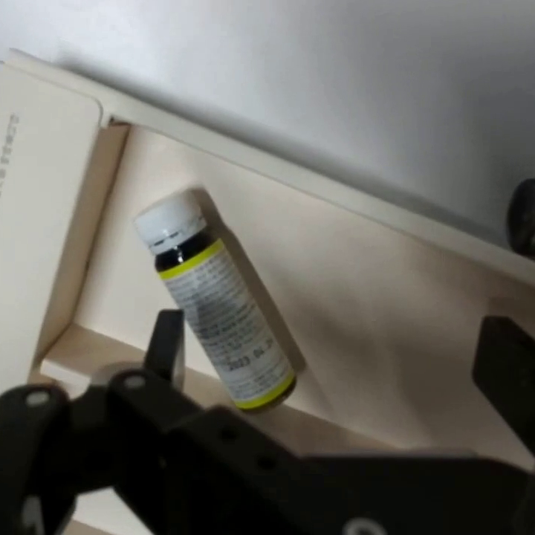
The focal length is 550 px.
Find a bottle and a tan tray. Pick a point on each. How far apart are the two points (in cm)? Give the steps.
Bottle: pixel (229, 319), depth ≈ 17.7 cm
Tan tray: pixel (6, 245), depth ≈ 17.1 cm
Offset in the image plane ≈ 7.4 cm
Depth offset = 17.7 - 17.1 = 0.6 cm
Straight-line distance = √(offset in the image plane² + depth offset²) = √(7.4² + 0.6²) = 7.4 cm
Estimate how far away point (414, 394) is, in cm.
20.2
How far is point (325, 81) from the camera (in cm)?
17.4
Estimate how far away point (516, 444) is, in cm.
20.4
